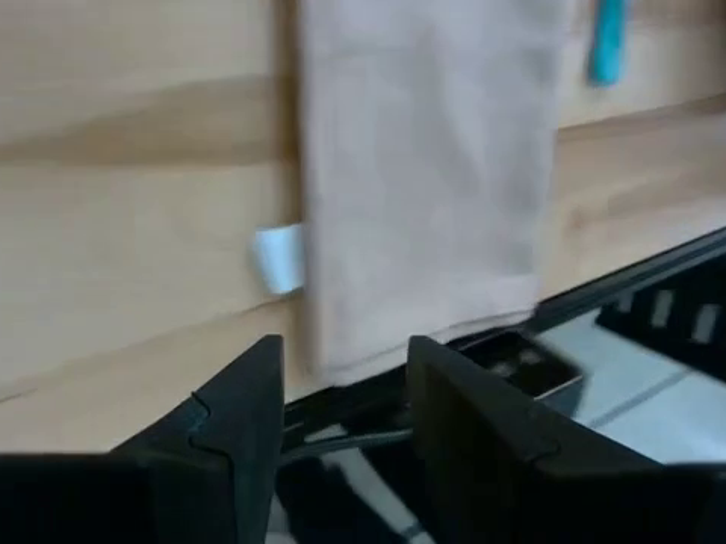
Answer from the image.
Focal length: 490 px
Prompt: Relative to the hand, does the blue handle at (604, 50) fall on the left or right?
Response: Right, as far as I can tell.

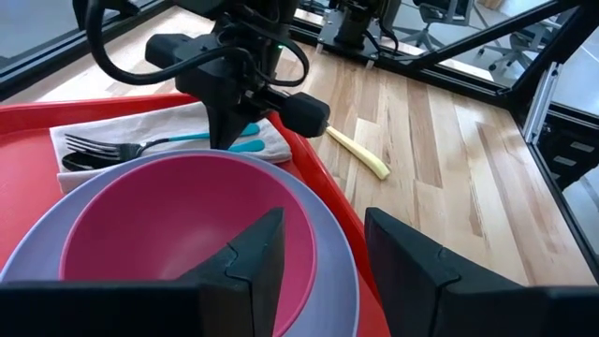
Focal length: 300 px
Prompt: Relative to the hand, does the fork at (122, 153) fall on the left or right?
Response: Left, as far as I can tell.

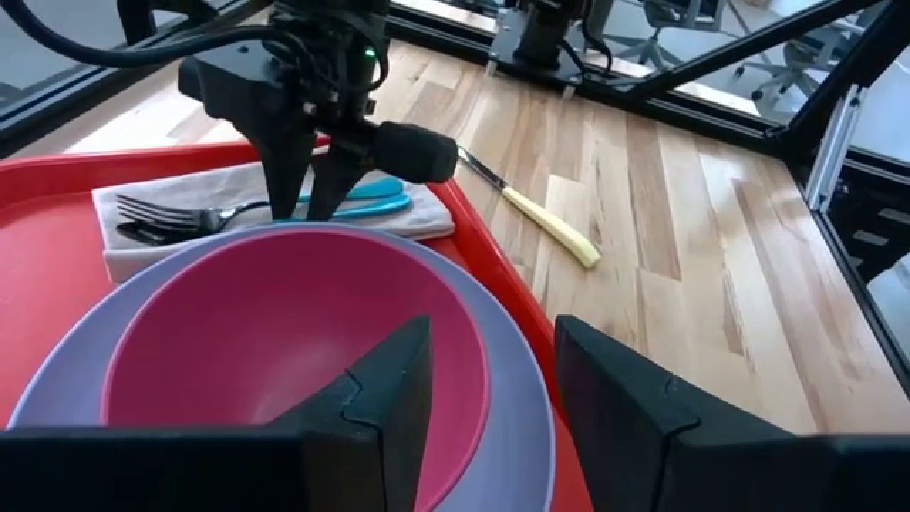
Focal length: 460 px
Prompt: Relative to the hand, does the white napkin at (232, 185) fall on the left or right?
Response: Left, as far as I can tell.

